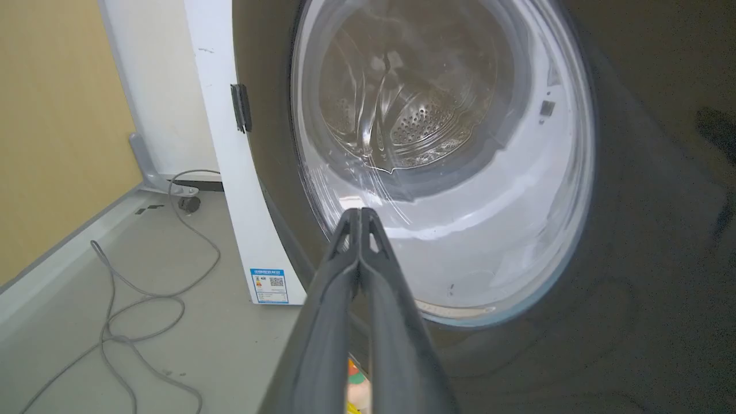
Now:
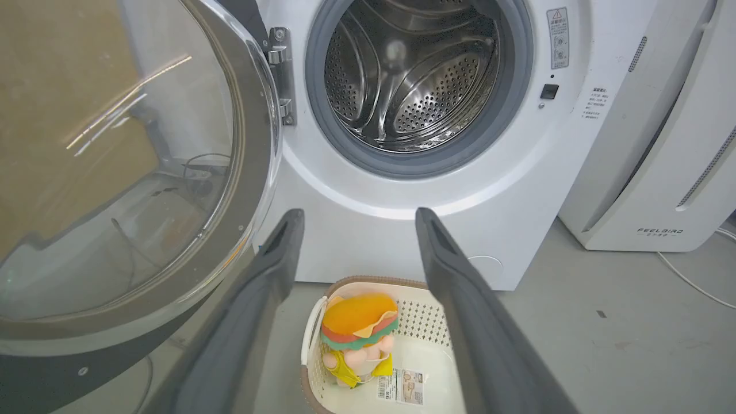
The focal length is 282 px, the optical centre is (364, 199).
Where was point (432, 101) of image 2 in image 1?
[427, 114]
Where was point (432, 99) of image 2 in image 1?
[426, 112]
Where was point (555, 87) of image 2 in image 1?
[552, 104]
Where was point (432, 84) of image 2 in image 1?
[426, 98]
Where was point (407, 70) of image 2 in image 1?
[402, 82]
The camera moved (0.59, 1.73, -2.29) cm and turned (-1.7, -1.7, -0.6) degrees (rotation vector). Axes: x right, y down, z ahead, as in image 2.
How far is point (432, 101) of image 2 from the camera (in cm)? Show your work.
In image 1: (427, 114)
Lens distortion: small
Corrected for the turn = (427, 114) rotated by (1.7, 1.7, 0.6) degrees = (437, 105)
Disparity in x = 437 − 432 = 5 px, too small to triangulate
Estimated depth ≈ 72.9 cm
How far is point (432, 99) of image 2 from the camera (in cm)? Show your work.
In image 1: (426, 112)
Lens distortion: small
Corrected for the turn = (426, 112) rotated by (1.7, 1.7, 0.6) degrees = (436, 103)
Disparity in x = 436 − 432 = 4 px, too small to triangulate
Estimated depth ≈ 72.9 cm
